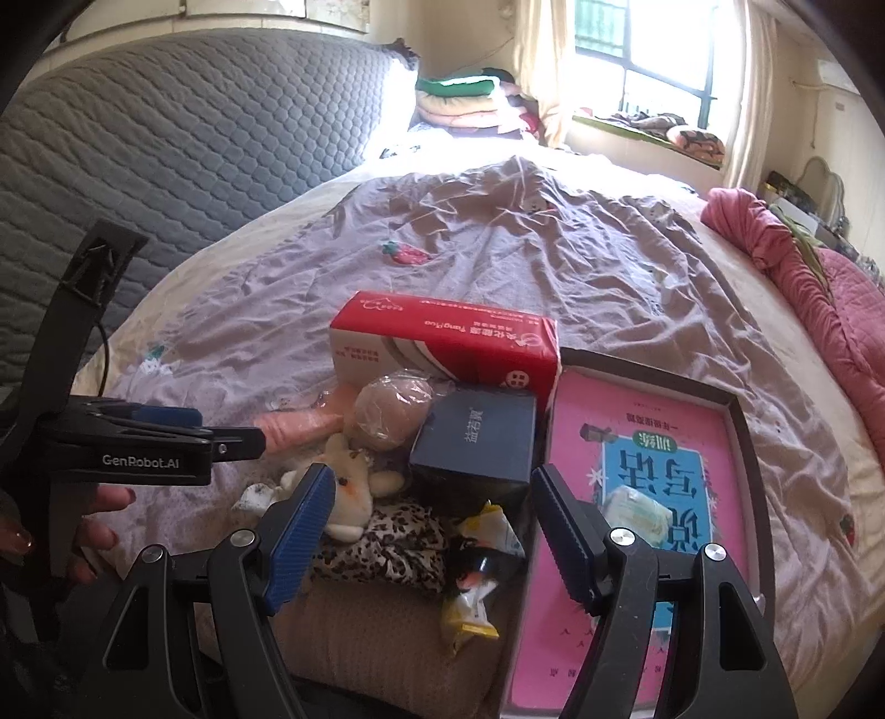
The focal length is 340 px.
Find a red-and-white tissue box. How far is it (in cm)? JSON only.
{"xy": [379, 333], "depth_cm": 25.0}
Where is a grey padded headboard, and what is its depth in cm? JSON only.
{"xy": [238, 148], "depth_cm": 54.8}
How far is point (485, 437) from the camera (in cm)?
21.0
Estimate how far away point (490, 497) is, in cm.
20.6
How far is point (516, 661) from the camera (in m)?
0.152
